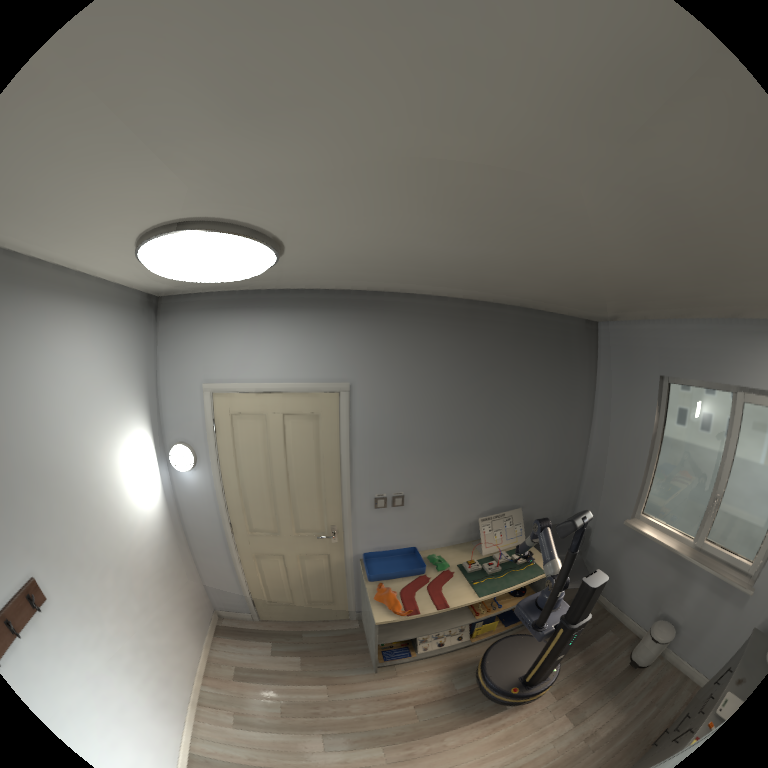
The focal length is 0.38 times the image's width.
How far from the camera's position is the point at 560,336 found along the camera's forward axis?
78.99 inches

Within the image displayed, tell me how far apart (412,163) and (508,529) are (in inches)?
92.92

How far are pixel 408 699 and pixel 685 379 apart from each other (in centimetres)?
298.6

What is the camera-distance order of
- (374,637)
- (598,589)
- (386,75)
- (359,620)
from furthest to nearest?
(359,620), (374,637), (598,589), (386,75)

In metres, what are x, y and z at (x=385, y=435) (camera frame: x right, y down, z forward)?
(0.009, 0.320, 1.782)

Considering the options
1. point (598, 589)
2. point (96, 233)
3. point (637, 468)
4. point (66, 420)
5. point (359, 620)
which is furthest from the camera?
point (359, 620)

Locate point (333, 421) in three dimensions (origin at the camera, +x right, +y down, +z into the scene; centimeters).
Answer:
(-30.2, 22.4, 170.6)

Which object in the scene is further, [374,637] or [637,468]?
[637,468]

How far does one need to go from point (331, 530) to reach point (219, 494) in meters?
0.789

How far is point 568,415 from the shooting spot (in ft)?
6.936

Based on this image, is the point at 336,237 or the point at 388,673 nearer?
the point at 336,237

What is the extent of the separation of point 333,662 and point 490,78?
2807 millimetres

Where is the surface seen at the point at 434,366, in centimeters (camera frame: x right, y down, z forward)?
(31.7, -11.0, 180.0)

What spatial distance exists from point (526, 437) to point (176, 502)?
2614 millimetres

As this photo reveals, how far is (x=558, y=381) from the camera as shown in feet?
6.711

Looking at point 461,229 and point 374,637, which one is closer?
point 461,229

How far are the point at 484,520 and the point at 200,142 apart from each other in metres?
2.439

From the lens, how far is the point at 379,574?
1.600m

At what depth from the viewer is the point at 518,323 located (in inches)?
74.94

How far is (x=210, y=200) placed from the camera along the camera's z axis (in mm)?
504

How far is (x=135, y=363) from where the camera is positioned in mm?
1184

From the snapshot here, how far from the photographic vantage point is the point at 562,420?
2103 mm

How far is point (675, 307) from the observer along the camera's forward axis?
1057 millimetres
